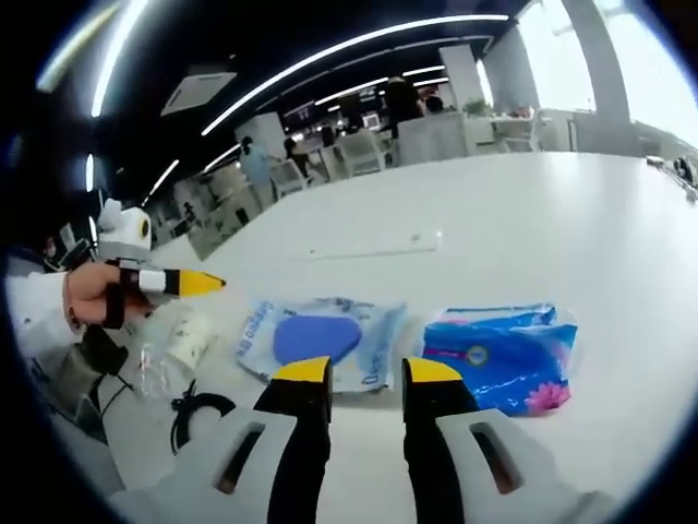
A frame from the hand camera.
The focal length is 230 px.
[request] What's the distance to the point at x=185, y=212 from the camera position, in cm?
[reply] It's roughly 388.6 cm from the lens.
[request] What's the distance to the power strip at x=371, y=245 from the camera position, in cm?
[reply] It's roughly 39.9 cm from the lens.
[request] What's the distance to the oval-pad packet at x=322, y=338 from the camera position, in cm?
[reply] It's roughly 22.8 cm from the lens.
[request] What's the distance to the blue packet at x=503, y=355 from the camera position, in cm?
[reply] It's roughly 14.4 cm from the lens.
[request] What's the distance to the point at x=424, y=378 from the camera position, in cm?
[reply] It's roughly 8.5 cm from the lens.
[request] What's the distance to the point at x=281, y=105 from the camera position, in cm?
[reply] It's roughly 405.2 cm from the lens.
